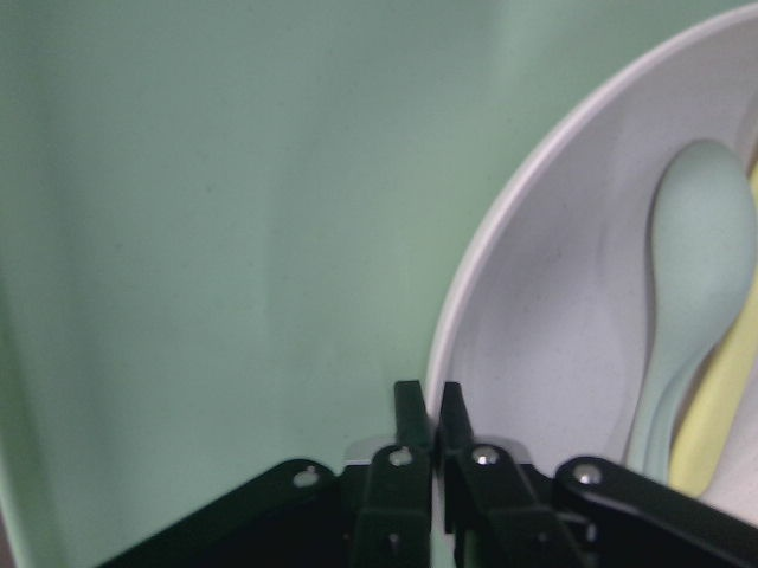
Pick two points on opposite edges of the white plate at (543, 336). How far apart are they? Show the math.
Real size ≈ 13.2 cm
Edge pixels: (508, 435), (685, 32)
Size in pixels = √((685 - 508)² + (435 - 32)²) = 440 px
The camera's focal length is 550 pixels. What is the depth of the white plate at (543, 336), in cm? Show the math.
Depth = focal length · real size / size in pixels = 550 · 13.2 / 440 = 16.5 cm
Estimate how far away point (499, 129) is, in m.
0.16
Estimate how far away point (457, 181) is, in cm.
15.6
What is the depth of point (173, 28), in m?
0.12
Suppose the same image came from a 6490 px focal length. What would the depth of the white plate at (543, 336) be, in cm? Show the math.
Depth = focal length · real size / size in pixels = 6490 · 13.2 / 440 = 194.7 cm
